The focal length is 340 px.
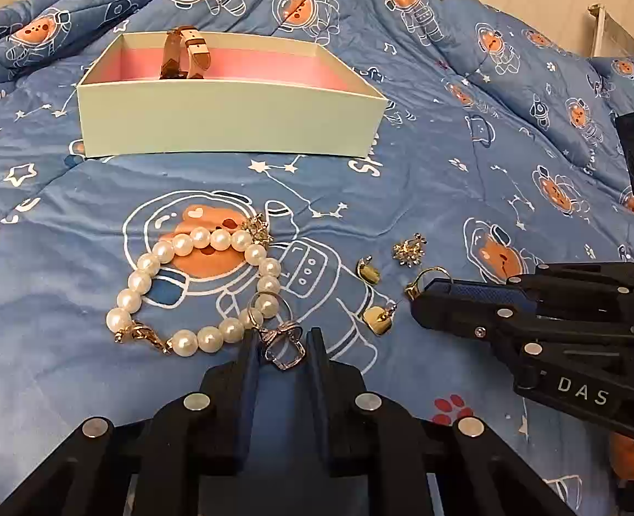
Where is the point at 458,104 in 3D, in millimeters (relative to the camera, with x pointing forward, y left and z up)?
(448, -223, 232)

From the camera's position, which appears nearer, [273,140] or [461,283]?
[461,283]

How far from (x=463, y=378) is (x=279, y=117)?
0.18 meters

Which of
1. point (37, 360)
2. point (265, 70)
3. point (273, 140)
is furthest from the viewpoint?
point (265, 70)

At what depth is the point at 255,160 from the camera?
204mm

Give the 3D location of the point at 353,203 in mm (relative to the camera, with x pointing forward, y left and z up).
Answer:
(201, -22, 33)

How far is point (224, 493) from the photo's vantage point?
8.1cm

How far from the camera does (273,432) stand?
3.92 inches

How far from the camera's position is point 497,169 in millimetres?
323

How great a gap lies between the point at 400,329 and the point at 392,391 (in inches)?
1.28

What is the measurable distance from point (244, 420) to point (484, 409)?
4.21 inches

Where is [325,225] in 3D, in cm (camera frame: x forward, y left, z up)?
(17.9, -0.5, 1.7)

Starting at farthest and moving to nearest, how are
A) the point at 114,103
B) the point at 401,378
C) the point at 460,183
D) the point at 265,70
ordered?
1. the point at 265,70
2. the point at 460,183
3. the point at 114,103
4. the point at 401,378

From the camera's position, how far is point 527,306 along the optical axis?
0.14 meters

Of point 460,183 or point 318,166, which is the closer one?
point 318,166

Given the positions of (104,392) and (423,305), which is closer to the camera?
(104,392)

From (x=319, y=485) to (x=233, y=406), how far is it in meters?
0.04

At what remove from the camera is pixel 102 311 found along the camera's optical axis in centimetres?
10.7

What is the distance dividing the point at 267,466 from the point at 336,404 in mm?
36

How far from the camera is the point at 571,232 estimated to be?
29.6 cm

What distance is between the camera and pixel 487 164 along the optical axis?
1.056 feet

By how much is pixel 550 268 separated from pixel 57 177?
11.00 inches

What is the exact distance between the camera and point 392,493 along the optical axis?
0.170ft
